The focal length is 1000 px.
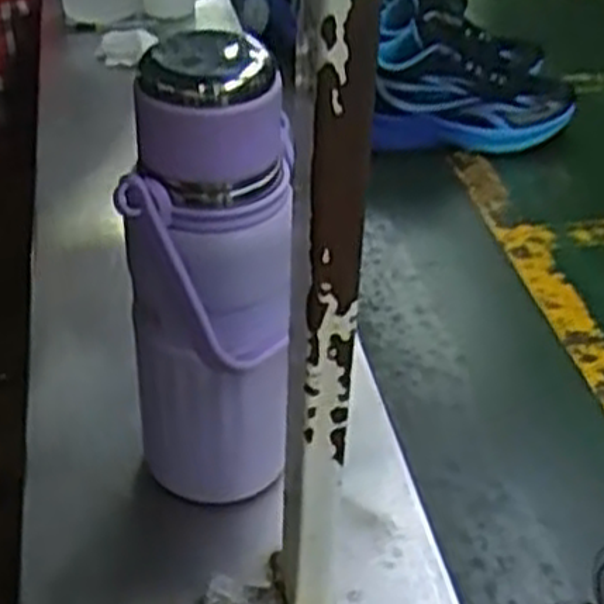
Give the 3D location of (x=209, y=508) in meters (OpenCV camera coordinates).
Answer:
(-0.056, 0.126, 0.600)

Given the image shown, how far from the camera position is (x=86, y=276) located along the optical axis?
2.685 ft

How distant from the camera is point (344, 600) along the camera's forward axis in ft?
1.75

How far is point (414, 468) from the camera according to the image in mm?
643

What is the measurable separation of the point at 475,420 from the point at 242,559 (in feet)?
0.71

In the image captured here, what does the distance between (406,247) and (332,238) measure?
53.8 centimetres

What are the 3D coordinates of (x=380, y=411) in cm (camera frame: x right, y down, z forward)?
(5.3, 7.4, 67.6)

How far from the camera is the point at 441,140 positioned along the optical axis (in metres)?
1.00

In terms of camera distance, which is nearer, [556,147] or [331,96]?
[331,96]

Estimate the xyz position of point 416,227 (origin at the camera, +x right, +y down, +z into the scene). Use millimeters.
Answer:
(101, -66, 928)

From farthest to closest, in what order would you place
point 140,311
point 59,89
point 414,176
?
point 59,89, point 414,176, point 140,311

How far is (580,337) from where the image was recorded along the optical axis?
2.535ft

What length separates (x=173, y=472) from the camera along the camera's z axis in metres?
0.59

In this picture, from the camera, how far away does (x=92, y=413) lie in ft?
2.16

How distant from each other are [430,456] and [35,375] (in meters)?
0.28

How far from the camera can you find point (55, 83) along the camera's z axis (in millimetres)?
1169

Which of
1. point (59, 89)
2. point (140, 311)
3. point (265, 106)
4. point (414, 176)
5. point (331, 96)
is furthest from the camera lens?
point (59, 89)

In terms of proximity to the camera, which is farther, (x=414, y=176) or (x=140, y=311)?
(x=414, y=176)

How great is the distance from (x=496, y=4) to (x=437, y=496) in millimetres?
851

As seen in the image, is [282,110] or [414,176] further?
[414,176]

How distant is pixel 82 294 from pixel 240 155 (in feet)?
1.23

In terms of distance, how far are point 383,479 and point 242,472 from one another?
92mm

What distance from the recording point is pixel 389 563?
1.838 feet
